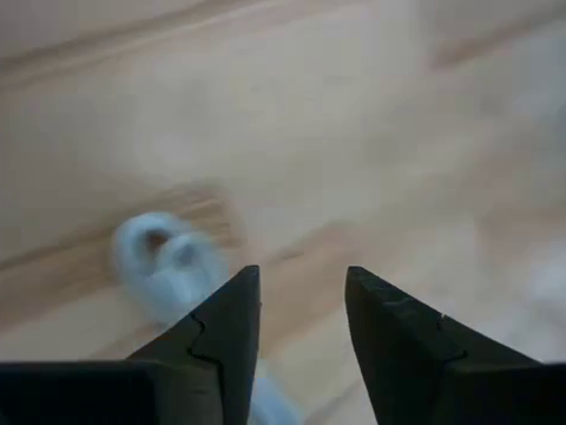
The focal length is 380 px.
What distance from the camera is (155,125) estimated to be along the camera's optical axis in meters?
0.162

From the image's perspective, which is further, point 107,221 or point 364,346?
point 107,221

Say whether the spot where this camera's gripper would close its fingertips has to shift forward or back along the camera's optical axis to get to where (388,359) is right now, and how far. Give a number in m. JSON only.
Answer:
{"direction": "back", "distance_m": 0.032}

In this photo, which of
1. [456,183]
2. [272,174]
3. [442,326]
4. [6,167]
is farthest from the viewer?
[456,183]

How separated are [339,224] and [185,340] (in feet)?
0.540

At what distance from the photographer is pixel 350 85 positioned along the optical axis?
22.0 cm

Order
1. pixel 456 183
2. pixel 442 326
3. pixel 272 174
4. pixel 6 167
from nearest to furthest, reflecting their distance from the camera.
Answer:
1. pixel 442 326
2. pixel 6 167
3. pixel 272 174
4. pixel 456 183

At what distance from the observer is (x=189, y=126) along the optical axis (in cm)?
17.0

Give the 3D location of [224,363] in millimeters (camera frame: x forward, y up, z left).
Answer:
(58, -23, 9)

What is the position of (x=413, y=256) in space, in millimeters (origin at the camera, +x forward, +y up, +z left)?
(255, -29, -86)

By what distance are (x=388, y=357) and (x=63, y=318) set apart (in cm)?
12.8

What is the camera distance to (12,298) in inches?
5.35

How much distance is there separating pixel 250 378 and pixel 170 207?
3.97 inches

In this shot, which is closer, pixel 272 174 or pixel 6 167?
pixel 6 167

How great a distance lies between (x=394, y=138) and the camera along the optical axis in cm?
24.1

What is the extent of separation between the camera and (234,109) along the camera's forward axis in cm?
18.2

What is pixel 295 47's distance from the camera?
19.9cm

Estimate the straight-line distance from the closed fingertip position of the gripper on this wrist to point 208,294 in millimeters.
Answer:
77

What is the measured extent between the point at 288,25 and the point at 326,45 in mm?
25

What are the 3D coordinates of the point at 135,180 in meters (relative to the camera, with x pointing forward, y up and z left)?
(0.159, 0.014, 0.062)

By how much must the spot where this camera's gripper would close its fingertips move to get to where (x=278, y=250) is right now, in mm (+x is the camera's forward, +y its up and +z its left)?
(89, 1, 9)

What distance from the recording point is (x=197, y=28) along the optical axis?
17.1 centimetres

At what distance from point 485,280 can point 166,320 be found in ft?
0.817

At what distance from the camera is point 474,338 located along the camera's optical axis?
66mm

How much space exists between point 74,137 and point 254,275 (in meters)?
0.099

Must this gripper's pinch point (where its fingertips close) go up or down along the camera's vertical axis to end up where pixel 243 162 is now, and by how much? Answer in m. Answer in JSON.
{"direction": "up", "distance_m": 0.045}

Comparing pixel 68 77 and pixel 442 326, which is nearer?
pixel 442 326
